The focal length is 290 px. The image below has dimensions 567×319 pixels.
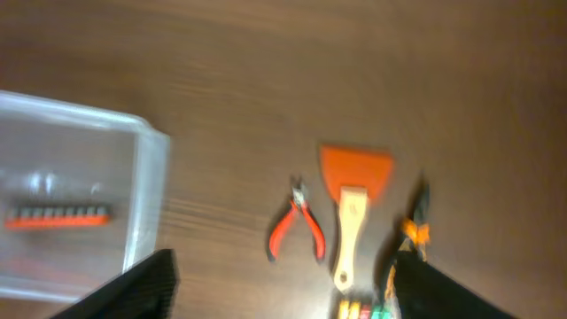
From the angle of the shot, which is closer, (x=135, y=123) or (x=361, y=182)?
(x=135, y=123)

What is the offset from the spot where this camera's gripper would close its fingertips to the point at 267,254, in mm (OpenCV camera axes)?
(-18, 92, 284)

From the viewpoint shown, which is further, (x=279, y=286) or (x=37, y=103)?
(x=279, y=286)

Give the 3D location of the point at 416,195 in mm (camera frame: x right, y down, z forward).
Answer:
(184, 50, 387)

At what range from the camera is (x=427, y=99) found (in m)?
0.388

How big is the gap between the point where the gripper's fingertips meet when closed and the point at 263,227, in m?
0.290

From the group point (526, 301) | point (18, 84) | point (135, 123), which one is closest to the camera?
point (135, 123)

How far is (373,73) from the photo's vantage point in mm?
385

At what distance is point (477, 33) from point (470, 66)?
0.155 ft

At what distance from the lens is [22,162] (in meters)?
0.365

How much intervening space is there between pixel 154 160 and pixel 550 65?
55.4 cm

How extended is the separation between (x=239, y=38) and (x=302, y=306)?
36.4cm

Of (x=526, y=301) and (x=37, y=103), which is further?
(x=526, y=301)

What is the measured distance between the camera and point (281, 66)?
38.0cm

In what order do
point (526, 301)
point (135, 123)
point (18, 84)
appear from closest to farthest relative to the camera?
point (135, 123) → point (18, 84) → point (526, 301)

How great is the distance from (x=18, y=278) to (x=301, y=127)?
41.3cm

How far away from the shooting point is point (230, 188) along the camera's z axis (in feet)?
1.236

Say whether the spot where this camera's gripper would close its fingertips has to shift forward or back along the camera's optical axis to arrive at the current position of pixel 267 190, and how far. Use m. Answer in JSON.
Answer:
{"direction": "forward", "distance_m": 0.284}

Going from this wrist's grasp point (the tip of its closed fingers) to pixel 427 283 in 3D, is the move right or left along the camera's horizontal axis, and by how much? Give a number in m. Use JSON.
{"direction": "right", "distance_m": 0.038}

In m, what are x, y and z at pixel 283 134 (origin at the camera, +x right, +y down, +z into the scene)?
(0.003, -0.032, 0.380)

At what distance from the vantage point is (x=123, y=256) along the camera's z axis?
0.371 meters

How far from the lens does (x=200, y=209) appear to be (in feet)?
1.231

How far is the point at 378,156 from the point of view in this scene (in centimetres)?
38.2

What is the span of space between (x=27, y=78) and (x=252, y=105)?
0.954 ft

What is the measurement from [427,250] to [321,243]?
0.149m

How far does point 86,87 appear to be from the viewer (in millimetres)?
369

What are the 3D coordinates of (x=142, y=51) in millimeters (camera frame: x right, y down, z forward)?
(-181, -139, 372)
